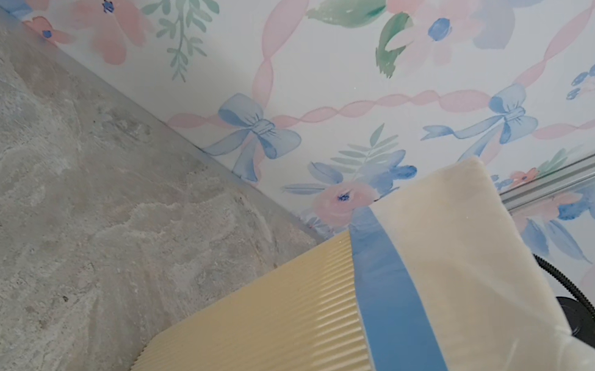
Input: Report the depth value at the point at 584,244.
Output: 0.777 m.
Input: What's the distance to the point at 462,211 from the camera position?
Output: 0.199 m.
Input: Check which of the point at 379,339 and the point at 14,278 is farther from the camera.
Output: The point at 14,278.
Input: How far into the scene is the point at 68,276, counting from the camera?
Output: 0.314 m.
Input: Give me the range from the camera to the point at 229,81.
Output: 0.521 m.
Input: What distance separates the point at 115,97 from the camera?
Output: 0.459 m.
